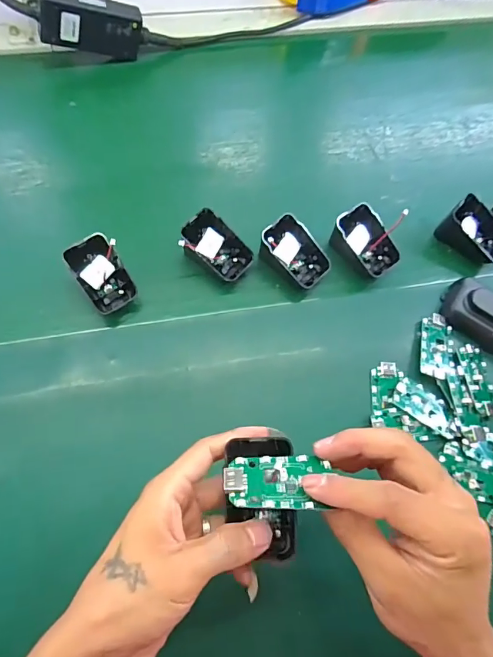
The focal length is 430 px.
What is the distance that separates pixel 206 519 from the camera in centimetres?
28.8

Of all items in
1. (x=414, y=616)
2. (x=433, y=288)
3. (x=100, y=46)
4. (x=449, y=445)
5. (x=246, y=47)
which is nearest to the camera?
(x=414, y=616)

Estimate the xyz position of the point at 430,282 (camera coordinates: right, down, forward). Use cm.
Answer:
(19.0, -4.7, 46.8)

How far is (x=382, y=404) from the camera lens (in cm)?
39.1

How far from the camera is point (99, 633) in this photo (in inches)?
8.08

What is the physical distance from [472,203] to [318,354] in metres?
0.229

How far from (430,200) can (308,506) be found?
39.0cm

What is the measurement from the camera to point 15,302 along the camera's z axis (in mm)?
408

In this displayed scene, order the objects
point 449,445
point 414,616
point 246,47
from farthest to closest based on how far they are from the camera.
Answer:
point 246,47 > point 449,445 > point 414,616

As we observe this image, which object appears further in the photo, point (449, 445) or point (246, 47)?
point (246, 47)

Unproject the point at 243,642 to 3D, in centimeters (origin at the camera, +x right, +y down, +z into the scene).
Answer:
(-0.3, 22.7, 31.0)

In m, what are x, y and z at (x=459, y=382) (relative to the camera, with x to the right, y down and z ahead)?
(0.188, 0.049, 0.400)

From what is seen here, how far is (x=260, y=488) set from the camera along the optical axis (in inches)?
9.68

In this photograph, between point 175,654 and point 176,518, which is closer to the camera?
point 176,518

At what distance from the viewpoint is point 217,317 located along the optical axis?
1.303 feet

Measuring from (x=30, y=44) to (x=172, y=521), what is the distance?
595 millimetres

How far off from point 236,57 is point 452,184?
0.334m

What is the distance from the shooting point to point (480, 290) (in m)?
0.419

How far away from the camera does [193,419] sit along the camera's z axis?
0.373 m

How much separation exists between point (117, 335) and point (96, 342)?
2.0 cm

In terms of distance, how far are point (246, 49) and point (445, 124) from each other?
0.923ft

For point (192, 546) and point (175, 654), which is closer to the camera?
point (192, 546)

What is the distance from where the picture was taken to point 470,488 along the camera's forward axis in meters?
0.370
